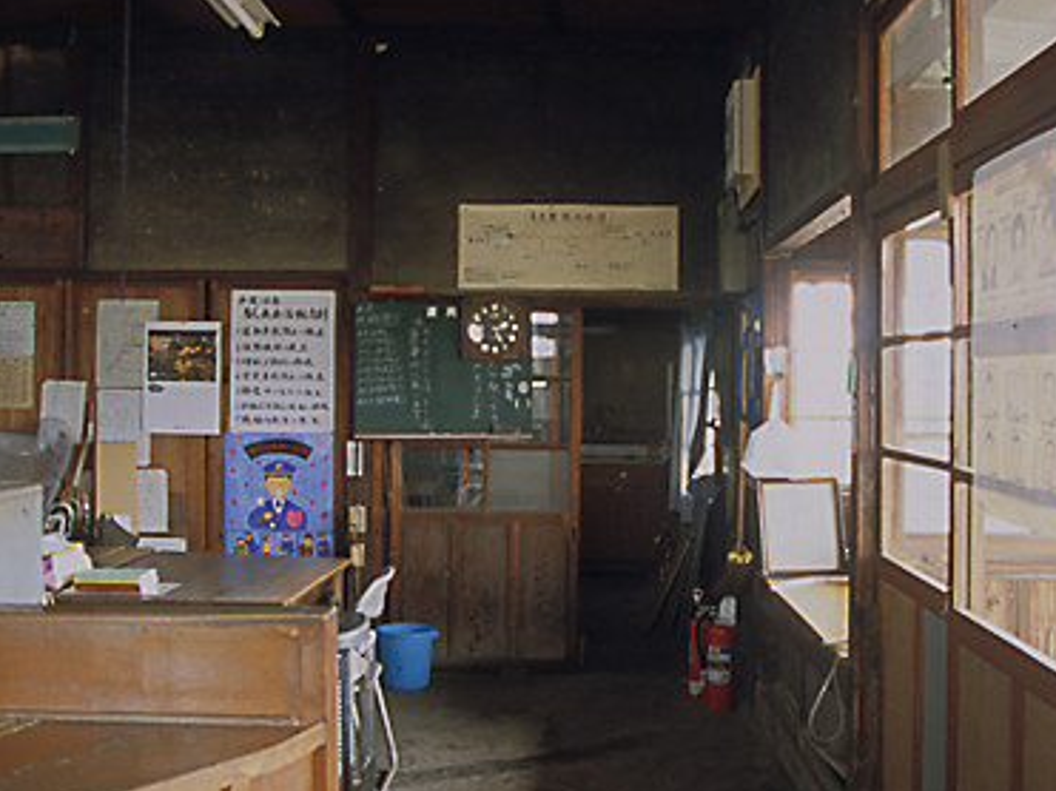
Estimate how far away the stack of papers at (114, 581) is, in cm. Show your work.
Opposite edges: (71, 580), (160, 583)
Physical size: about 33.8 cm
Size in pixels = sqrt((160 - 71)^2 + (583 - 580)^2) = 89 px
Focal length: about 930 px
Depth = focal length * physical size / size in pixels = 930 * 33.8 / 89 = 353.2 cm
